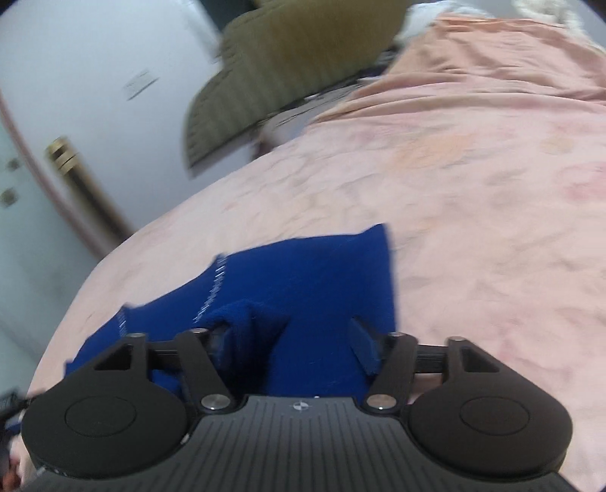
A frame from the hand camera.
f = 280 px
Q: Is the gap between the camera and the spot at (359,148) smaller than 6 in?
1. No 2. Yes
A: 1
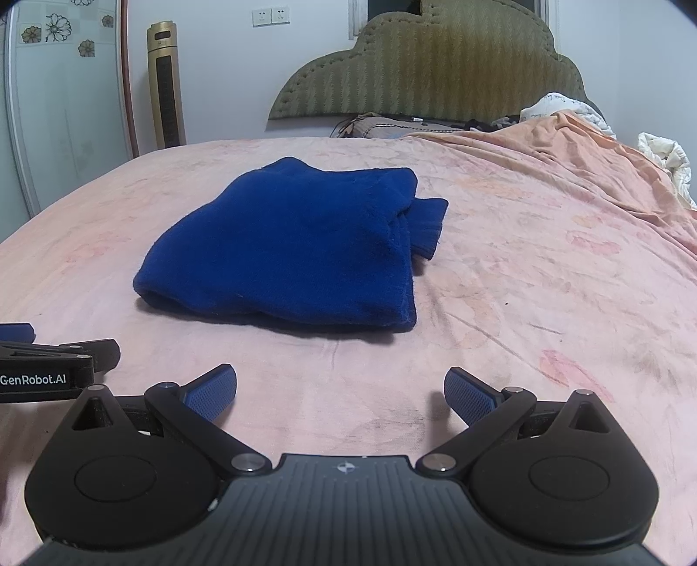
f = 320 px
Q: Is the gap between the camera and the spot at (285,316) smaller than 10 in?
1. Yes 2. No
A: 1
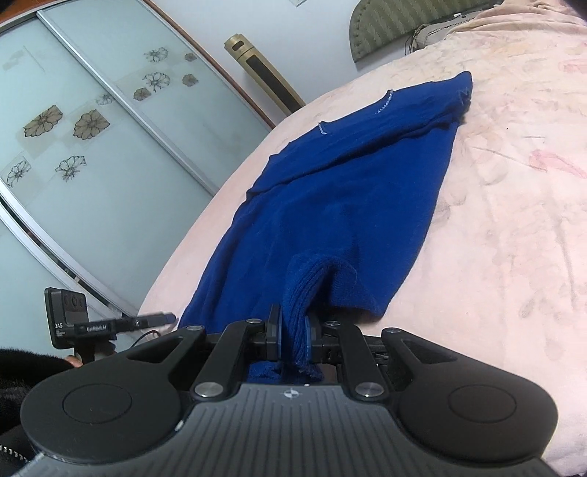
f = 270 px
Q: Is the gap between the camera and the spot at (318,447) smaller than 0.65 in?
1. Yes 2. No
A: 2
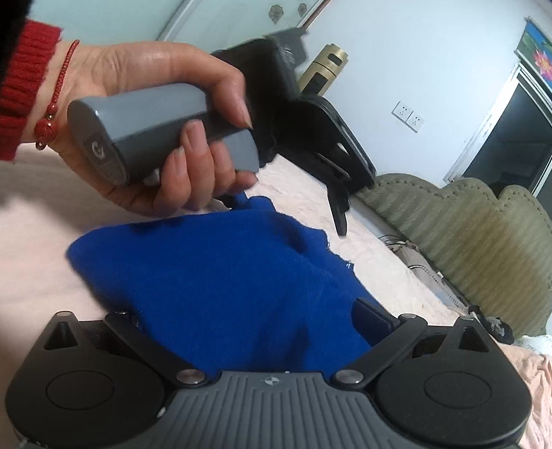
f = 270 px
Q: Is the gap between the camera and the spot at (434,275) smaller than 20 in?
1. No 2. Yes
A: 1
